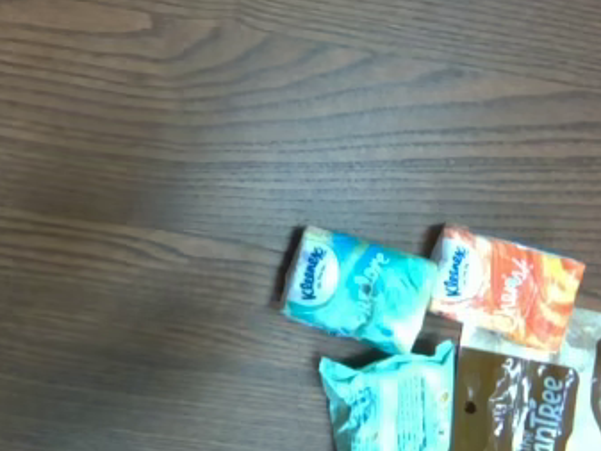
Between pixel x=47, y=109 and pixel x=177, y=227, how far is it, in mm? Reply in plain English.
Approximately 100 millimetres.
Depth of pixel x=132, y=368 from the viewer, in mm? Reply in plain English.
It's 329 millimetres away.
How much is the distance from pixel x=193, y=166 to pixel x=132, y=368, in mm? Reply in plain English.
Straight line: 123 millimetres.
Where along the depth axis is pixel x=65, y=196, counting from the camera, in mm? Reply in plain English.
The depth is 321 millimetres.
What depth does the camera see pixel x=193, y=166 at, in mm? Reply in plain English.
Estimated at 333 millimetres.
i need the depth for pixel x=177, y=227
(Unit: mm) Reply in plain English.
332 millimetres, roughly.
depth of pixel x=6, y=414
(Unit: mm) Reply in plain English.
It's 318 millimetres away.
